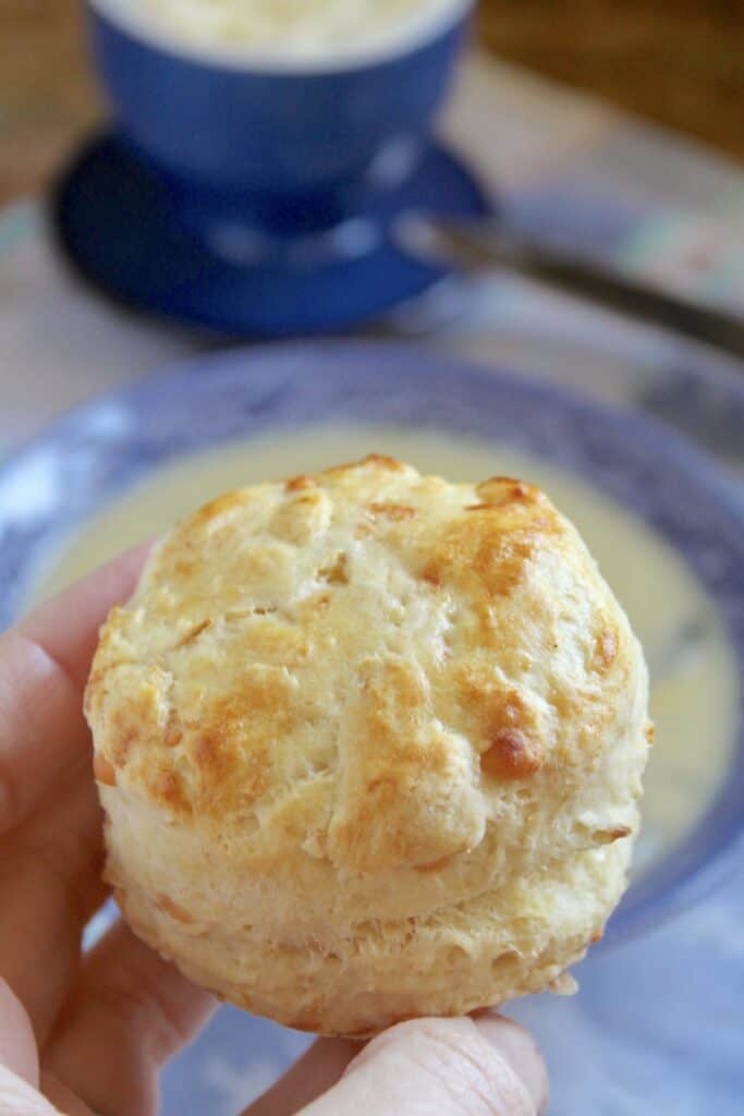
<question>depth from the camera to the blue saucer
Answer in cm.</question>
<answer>Around 68.1 centimetres</answer>
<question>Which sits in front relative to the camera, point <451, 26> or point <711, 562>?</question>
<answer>Point <711, 562></answer>
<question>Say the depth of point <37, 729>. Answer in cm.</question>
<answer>Around 47.6 centimetres</answer>
